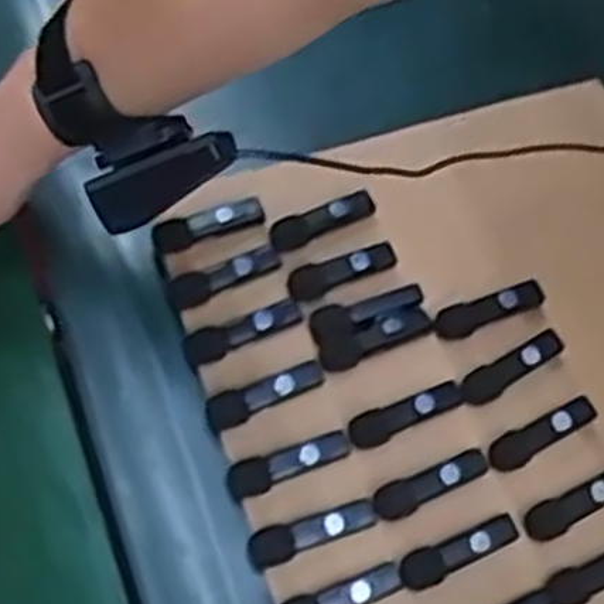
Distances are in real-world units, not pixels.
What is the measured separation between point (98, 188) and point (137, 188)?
0.72 inches

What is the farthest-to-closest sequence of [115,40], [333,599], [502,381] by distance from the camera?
[502,381] > [333,599] > [115,40]

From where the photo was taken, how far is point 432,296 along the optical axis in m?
0.589

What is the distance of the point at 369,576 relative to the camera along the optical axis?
526mm

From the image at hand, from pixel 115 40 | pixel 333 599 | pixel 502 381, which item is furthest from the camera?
pixel 502 381

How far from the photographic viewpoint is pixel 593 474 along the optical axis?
0.558 meters

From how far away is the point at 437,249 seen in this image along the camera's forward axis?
594 mm

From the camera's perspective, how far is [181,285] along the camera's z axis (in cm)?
58.2

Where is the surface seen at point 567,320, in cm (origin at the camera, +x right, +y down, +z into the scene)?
(15.0, 1.1, 59.1)

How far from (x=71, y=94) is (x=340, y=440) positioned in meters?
0.224

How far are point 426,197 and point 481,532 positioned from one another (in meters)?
0.196

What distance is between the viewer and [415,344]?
0.579m

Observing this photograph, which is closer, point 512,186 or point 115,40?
point 115,40

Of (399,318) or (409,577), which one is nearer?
(409,577)

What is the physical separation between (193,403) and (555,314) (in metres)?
0.209

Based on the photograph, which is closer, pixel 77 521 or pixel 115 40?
pixel 115 40

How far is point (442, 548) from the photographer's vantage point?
53.4 centimetres

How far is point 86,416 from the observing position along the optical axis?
579 millimetres

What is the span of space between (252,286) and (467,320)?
0.122m

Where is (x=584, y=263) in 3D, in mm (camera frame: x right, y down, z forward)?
(161, -22, 597)

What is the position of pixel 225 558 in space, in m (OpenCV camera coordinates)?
(-0.039, 0.131, 0.536)

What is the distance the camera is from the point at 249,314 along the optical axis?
1.900 ft

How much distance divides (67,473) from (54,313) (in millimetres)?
98
